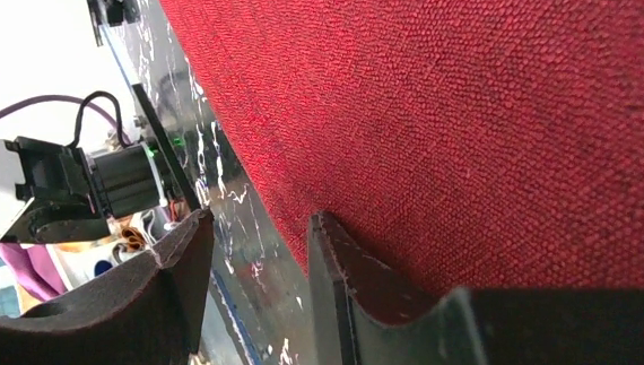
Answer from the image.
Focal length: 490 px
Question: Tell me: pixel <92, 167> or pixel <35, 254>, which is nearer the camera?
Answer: Pixel <92, 167>

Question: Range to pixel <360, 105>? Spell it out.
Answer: Twelve centimetres

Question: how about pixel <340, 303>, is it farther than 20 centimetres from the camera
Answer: No

